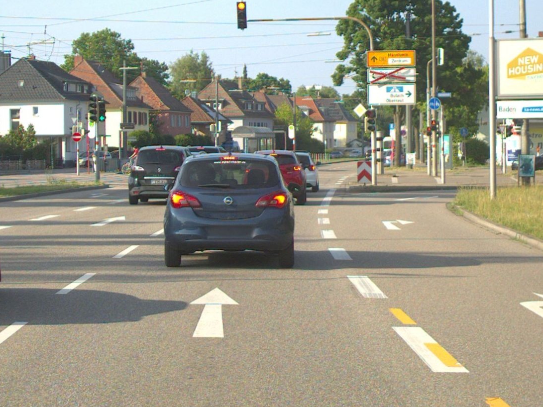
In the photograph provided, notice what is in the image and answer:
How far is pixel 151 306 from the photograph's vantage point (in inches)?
650

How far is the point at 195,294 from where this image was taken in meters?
17.7

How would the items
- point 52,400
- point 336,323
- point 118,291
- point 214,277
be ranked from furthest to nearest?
point 214,277, point 118,291, point 336,323, point 52,400

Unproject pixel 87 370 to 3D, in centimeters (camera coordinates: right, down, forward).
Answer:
(-127, 114, 1170)

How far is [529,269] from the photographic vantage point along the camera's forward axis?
2217 cm

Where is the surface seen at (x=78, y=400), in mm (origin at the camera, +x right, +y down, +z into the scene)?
(-1166, 1185, 10290)

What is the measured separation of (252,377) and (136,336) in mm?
2589

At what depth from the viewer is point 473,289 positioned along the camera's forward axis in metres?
18.8

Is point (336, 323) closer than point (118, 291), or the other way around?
point (336, 323)

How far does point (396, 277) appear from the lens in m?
20.5

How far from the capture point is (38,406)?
10024 mm

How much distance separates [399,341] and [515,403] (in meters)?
3.42

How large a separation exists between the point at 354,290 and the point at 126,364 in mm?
6881

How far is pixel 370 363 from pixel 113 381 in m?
2.09

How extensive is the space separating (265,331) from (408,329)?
1.27 m

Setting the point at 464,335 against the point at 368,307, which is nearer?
the point at 464,335

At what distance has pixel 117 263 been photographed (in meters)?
22.0

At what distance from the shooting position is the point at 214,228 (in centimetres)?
2125

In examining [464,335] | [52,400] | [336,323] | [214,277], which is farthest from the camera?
[214,277]

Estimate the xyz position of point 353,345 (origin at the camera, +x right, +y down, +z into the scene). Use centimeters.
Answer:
(64, 110, 1335)

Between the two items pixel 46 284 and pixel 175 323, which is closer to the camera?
pixel 175 323

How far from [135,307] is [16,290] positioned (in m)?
2.24

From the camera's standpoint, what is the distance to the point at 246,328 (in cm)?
1448
